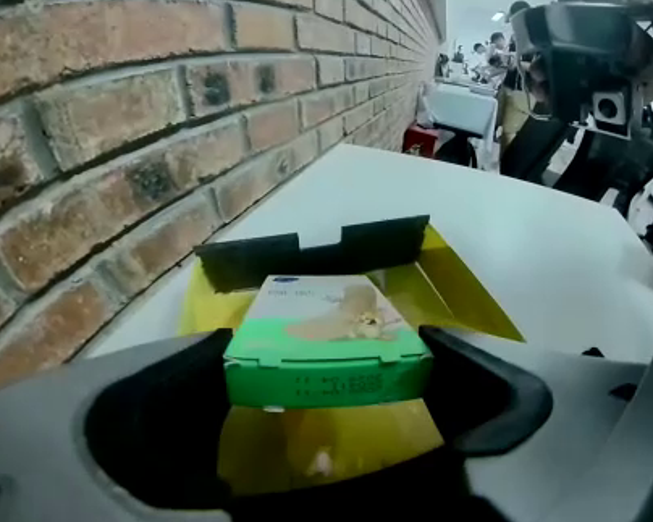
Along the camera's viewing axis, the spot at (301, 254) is 19 centimetres out.
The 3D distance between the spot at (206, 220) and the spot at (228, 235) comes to 4 centimetres.
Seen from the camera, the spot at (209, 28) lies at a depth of 14 centimetres.
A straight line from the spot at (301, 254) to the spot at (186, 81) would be 18 centimetres long.
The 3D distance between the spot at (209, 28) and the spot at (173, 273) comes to 23 centimetres.
